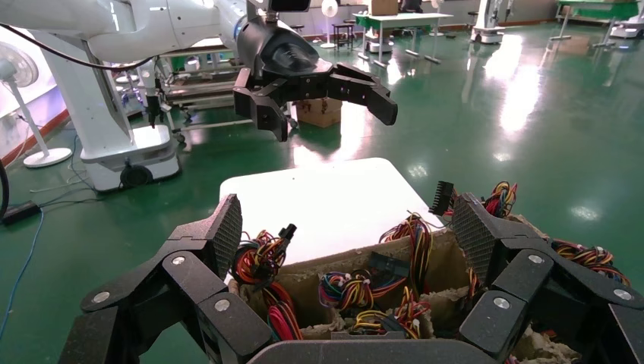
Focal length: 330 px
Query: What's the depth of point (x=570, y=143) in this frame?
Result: Estimated at 2764 millimetres.
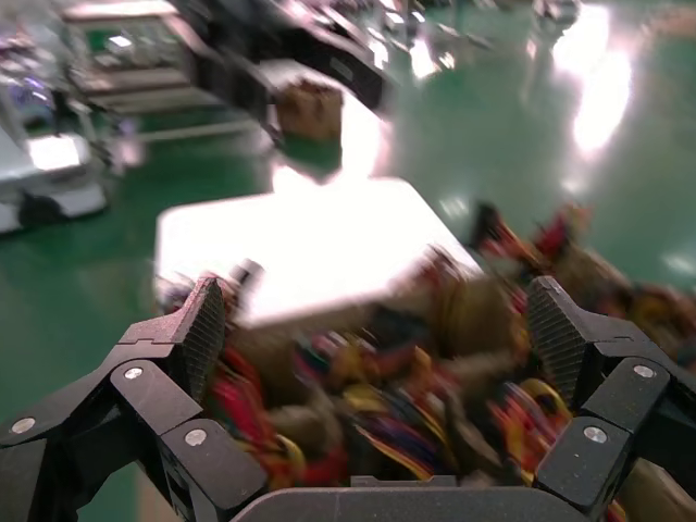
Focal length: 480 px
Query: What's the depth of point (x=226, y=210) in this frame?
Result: Estimated at 1018 millimetres.
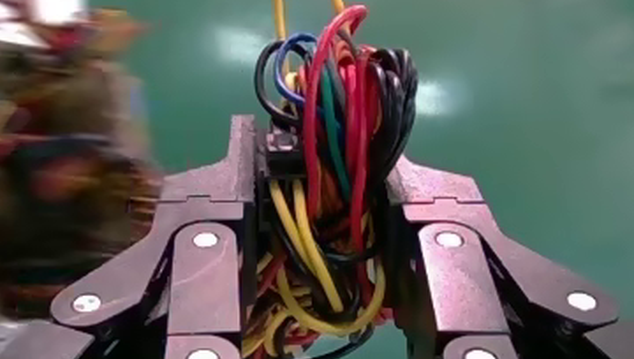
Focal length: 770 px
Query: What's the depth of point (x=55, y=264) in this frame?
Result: Estimated at 428 millimetres.
